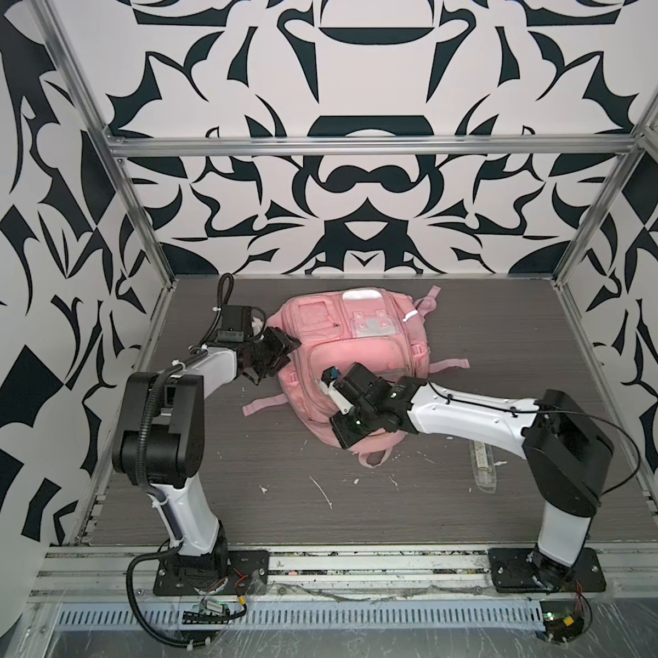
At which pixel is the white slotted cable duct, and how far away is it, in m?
(165, 618), 0.713 m
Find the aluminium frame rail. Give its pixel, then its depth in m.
(75, 574), 0.766 m
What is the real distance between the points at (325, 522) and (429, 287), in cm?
69.0
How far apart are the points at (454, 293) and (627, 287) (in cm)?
42.1
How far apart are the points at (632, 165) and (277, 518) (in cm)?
112.3
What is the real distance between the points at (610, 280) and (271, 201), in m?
0.900
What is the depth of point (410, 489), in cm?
85.8
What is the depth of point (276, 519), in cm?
81.9
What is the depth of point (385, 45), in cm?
81.7
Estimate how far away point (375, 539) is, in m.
0.797
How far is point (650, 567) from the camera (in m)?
0.780
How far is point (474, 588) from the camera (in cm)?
74.2
